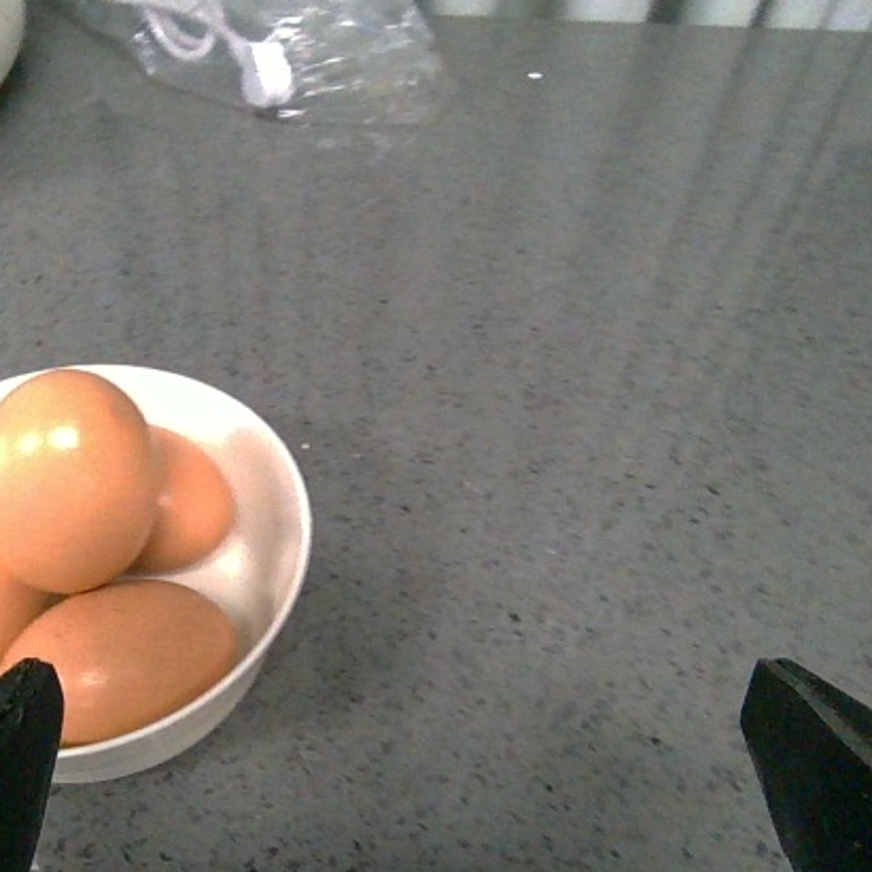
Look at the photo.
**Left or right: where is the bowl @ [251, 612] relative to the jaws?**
left

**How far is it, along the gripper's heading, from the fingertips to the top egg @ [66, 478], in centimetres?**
8.0 centimetres

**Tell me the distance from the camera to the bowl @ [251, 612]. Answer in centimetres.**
22.7 centimetres

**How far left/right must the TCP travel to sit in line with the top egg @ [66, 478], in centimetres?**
left 6.1 centimetres

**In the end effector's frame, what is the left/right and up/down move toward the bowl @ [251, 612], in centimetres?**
left 2.6 centimetres; down 7.1 centimetres

